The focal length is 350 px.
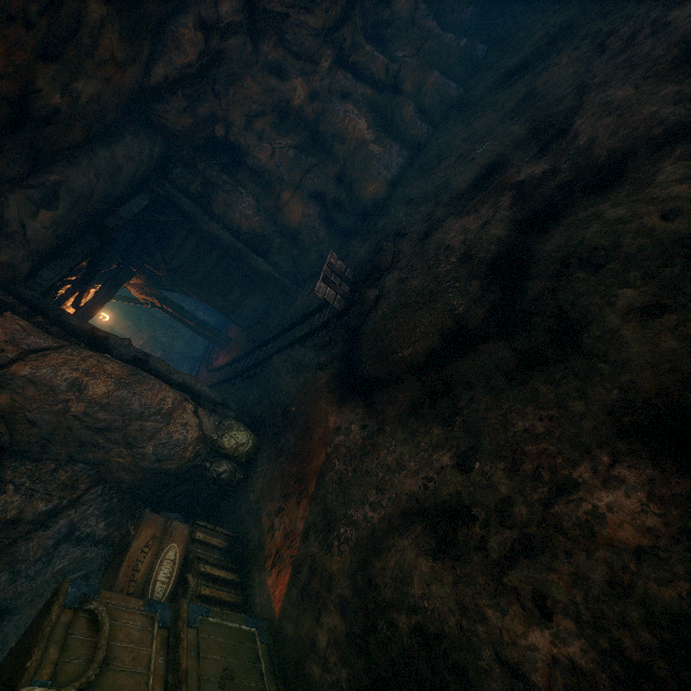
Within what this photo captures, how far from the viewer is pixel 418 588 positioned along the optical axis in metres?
2.33

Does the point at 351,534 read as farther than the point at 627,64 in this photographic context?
No

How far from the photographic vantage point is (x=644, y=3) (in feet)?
14.6

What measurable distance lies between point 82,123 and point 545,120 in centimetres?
687

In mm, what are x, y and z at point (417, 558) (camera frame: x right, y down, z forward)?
(506, 1503, 2436)

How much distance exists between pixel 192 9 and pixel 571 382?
8316 mm

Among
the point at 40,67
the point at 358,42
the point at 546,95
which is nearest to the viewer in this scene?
the point at 40,67

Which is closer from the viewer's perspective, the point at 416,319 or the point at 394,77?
the point at 416,319

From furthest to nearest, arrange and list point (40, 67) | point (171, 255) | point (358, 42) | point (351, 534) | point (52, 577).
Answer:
point (171, 255), point (358, 42), point (52, 577), point (40, 67), point (351, 534)

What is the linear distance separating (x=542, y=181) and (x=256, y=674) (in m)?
5.56

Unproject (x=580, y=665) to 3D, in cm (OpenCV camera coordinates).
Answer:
(110, 150, 162)

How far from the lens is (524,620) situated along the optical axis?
5.99 ft

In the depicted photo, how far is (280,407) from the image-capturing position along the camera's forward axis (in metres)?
5.76

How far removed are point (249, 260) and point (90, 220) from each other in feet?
11.4

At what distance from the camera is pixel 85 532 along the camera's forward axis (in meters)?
5.09

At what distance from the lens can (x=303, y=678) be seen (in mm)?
2693

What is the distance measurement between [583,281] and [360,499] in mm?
2727

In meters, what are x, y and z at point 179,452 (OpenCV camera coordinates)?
(-2.61, 1.69, 5.45)

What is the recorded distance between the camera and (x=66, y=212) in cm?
604

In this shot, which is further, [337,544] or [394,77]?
[394,77]

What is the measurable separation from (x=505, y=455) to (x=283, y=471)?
10.1 ft

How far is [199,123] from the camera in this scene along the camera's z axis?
782 centimetres

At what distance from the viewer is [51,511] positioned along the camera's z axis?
4.87 metres
